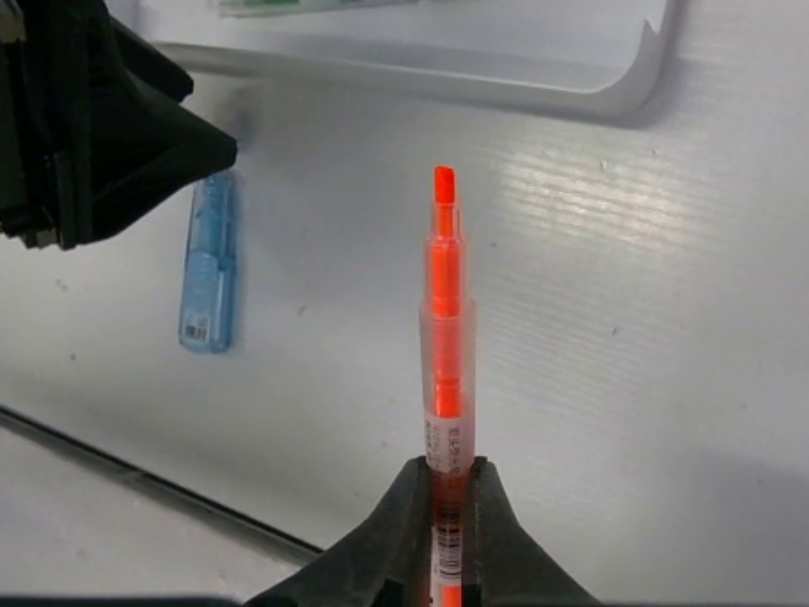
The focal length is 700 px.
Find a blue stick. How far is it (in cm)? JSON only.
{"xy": [208, 260], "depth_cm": 32.6}
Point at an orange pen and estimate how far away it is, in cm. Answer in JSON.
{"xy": [449, 306], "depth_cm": 12.1}
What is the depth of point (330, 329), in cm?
31.8
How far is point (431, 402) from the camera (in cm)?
13.2
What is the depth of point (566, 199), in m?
0.267
